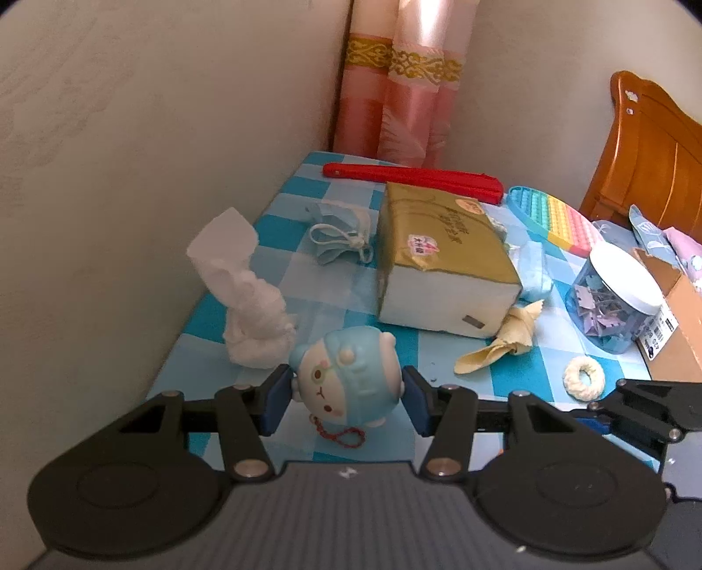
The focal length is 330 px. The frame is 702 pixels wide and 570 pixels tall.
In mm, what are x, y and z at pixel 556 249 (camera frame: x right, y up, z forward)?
(291, 63, 388)

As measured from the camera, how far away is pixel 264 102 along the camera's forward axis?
10.23 inches

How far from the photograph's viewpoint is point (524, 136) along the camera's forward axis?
976 mm

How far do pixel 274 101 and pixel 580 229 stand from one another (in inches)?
19.71

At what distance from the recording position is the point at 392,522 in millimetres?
45

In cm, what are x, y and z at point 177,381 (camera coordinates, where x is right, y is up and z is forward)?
(-10.5, -5.3, 17.9)

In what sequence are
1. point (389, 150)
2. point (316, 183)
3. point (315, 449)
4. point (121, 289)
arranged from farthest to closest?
point (389, 150), point (316, 183), point (315, 449), point (121, 289)

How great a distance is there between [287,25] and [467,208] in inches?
9.90

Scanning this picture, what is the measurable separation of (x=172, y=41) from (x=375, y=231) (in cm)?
25.5

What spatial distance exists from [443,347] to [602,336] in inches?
7.09

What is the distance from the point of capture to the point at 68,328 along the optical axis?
0.333 feet

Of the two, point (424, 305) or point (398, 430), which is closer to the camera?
point (398, 430)

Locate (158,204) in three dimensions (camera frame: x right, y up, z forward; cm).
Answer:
(-10.5, 5.0, 15.5)

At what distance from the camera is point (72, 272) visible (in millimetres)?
100

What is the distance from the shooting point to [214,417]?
90 mm

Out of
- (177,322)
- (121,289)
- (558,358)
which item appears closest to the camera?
(121,289)

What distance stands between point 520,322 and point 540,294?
0.066 metres

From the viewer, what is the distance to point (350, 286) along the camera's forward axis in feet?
0.871

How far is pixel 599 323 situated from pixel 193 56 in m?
0.385

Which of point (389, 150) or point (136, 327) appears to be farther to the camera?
point (389, 150)

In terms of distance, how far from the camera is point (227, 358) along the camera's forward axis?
0.198 m

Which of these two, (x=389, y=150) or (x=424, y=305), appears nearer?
(x=424, y=305)

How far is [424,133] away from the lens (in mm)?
533
